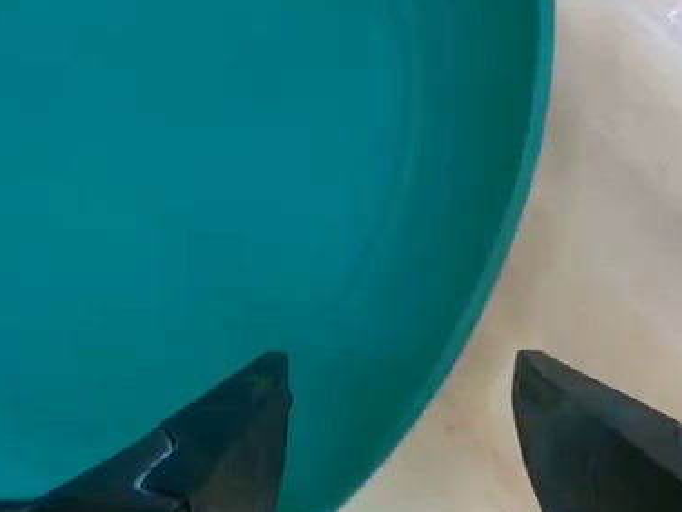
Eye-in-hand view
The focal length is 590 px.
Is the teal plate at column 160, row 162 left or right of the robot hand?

Left.

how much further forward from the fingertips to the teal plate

0.075m.

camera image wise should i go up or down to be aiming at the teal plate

Up.

